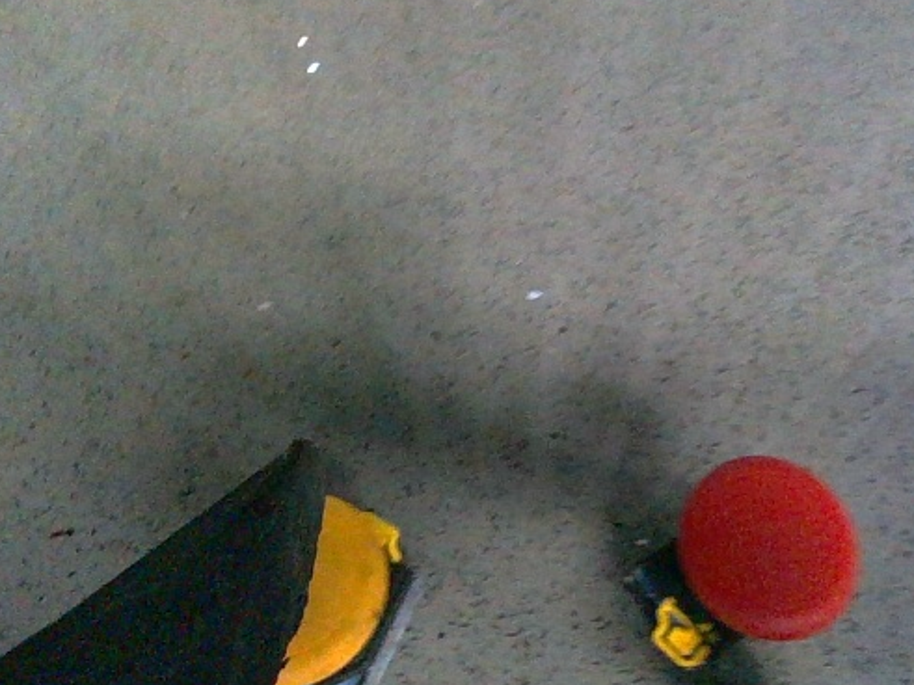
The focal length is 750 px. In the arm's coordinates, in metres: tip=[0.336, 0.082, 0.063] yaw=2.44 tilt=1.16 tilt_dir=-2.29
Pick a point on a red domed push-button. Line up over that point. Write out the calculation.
Red domed push-button: at (766, 540)
Where the gripper would land: (549, 672)
Error right in the image ~ 0.040 m
Error up in the image ~ 0.012 m
Image right, in the arm's axes = (cos(yaw), sin(yaw)) = (cos(2.44), sin(2.44)) = (-0.764, 0.645)
Image up, in the arm's axes = (-sin(yaw), cos(yaw)) = (-0.645, -0.764)
Move = error right * image right + error up * image up = 0.040 * (-0.764, 0.645) + 0.012 * (-0.645, -0.764) = (-0.038, 0.017) m
Target = tip + move = (0.336, 0.082) + (-0.038, 0.017) = (0.298, 0.099) m
Length of the move = sqrt((-0.038)**2 + 0.017**2) = 0.042 m
Lined up to begin with (within 0.02 m)? 0.042 >= 0.02, so no
